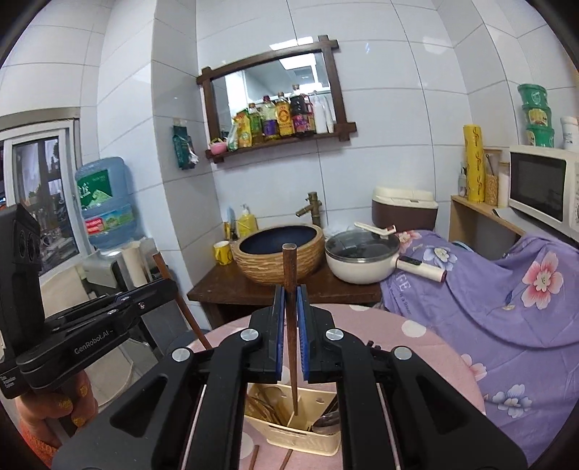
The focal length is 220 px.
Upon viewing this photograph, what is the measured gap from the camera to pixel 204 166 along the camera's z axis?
1.093 m

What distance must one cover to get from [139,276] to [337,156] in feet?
3.362

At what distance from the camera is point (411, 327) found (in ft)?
1.628

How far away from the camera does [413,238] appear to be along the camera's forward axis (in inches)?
29.95

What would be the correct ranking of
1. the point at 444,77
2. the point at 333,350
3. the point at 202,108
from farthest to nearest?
the point at 202,108
the point at 444,77
the point at 333,350

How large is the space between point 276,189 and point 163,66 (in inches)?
34.65

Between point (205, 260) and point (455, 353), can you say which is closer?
point (455, 353)

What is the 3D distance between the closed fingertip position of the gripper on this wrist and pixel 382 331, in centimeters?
50.9

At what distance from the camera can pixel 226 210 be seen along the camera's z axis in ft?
3.979

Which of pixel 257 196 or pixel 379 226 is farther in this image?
pixel 257 196

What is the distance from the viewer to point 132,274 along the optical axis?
71.0cm

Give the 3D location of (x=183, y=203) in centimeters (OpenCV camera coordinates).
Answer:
(-47.9, -13.9, 92.7)

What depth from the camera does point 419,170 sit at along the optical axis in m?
0.944

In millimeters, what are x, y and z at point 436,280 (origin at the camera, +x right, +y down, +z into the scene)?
(447, 142, 557)

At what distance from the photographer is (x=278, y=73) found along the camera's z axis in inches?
36.58

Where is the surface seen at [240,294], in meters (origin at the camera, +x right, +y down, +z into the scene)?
(-0.188, 0.236, 0.825)

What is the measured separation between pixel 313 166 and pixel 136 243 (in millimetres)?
873

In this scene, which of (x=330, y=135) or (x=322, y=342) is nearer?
(x=322, y=342)

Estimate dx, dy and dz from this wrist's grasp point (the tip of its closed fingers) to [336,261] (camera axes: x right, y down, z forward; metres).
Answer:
(0.159, 0.057, 0.604)

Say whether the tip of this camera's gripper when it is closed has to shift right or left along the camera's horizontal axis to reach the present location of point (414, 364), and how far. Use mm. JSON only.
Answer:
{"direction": "right", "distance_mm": 41}

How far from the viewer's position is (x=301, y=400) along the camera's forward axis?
26.7 centimetres

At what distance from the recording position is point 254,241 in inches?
40.96

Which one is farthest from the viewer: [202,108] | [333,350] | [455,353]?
[202,108]

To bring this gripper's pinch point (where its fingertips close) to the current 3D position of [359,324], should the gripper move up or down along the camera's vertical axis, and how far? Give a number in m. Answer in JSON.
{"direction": "down", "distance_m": 0.217}

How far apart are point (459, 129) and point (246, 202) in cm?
123.5

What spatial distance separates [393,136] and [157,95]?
110.9cm

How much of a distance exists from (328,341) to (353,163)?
1051 mm
